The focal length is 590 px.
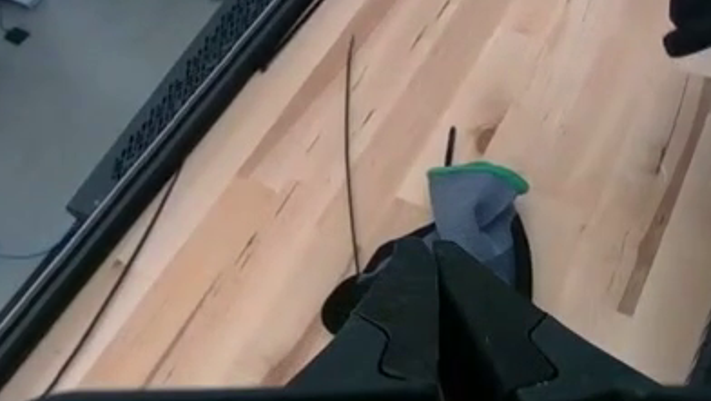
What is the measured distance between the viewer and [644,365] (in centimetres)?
33.2

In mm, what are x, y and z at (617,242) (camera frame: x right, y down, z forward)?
(168, 27, 371)

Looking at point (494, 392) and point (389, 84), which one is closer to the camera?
point (494, 392)

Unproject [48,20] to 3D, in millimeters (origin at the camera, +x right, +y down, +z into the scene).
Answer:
(-1166, -683, 2235)

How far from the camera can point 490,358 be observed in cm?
6.7

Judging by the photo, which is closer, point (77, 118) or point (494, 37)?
point (494, 37)

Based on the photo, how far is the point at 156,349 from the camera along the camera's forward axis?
0.42 m

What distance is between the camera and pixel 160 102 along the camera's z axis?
0.94 metres

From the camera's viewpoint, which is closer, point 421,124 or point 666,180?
point 666,180

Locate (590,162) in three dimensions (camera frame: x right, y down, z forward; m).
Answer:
(0.165, -0.027, 0.404)

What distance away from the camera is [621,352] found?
0.34 m

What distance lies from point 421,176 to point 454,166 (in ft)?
0.14

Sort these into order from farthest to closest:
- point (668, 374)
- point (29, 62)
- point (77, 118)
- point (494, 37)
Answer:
point (29, 62)
point (77, 118)
point (494, 37)
point (668, 374)

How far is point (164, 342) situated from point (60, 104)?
5.884 feet

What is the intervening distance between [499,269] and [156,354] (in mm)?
241

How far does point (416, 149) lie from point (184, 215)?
0.19 metres

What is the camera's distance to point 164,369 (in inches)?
16.13

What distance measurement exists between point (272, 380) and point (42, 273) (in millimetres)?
207

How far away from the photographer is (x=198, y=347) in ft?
1.35

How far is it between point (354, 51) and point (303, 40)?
55mm

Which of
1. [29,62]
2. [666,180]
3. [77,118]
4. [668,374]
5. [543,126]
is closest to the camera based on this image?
[668,374]

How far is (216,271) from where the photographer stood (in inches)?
17.27

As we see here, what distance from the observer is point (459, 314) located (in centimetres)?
7.9
